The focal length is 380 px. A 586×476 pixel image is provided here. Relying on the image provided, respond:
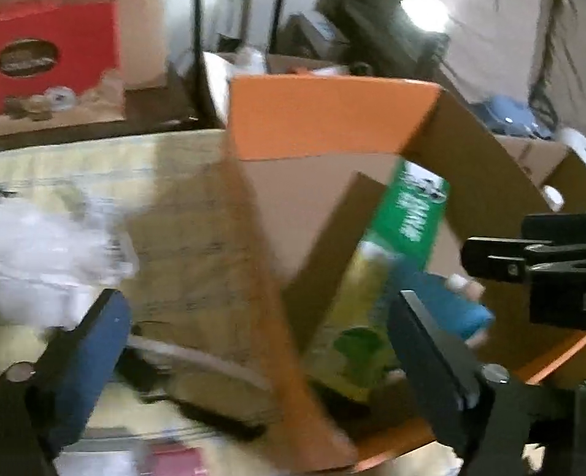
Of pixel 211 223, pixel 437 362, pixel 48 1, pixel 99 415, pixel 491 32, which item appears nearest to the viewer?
pixel 437 362

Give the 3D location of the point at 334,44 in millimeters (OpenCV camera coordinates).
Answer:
(112, -478, 859)

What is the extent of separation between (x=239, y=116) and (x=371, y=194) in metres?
0.15

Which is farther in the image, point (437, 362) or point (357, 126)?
point (357, 126)

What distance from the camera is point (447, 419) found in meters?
0.07

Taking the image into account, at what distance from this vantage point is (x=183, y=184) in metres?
0.34

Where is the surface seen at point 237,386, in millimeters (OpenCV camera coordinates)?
(-35, 101, 240)

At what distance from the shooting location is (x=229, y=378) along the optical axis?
24.3 centimetres

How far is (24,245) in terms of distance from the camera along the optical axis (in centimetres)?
20.5

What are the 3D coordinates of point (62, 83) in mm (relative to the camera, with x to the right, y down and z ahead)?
(-386, -253, 514)

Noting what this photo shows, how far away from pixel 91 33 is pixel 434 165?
533 mm

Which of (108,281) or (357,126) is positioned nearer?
(108,281)

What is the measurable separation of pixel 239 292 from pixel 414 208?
0.527 ft

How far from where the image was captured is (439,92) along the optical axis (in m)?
0.37

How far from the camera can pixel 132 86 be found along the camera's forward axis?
67.5 centimetres

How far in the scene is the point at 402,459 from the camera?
22.8 centimetres

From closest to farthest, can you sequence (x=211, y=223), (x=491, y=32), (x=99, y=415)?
(x=99, y=415)
(x=211, y=223)
(x=491, y=32)

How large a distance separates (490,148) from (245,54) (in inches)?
21.57

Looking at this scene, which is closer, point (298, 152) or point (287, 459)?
point (287, 459)

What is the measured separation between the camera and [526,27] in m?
0.88

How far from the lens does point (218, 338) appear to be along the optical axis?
0.26m

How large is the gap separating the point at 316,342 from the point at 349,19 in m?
0.92

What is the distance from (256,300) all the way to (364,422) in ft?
0.39
